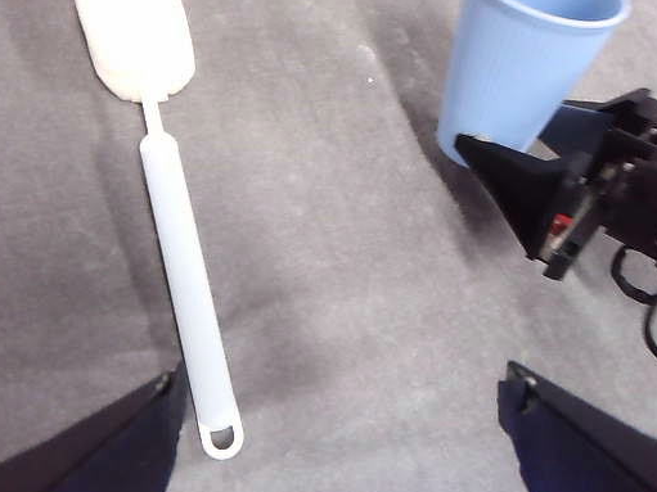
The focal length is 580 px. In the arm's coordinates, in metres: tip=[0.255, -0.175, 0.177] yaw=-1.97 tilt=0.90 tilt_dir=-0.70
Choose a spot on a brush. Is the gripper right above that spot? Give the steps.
Brush: pixel (188, 276)
Going straight down, the gripper lands at: (221, 482)
Offset right in the image ≈ -0.029 m
Offset up in the image ≈ 0.091 m
Image right, in the arm's axes = (cos(yaw), sin(yaw)) = (cos(-1.97), sin(-1.97)) = (-0.389, -0.921)
Image up, in the arm's axes = (-sin(yaw), cos(yaw)) = (0.921, -0.389)
Move = offset right × image right + offset up × image up = -0.029 × (-0.389, -0.921) + 0.091 × (0.921, -0.389) = (0.095, -0.009) m
New position = tip + move = (0.255, -0.175) + (0.095, -0.009) = (0.350, -0.184) m
Length of the move = √(0.095² + (-0.009)²) = 0.095 m
Lined up (within 0.02 m)? 0.095 ≥ 0.02, so no
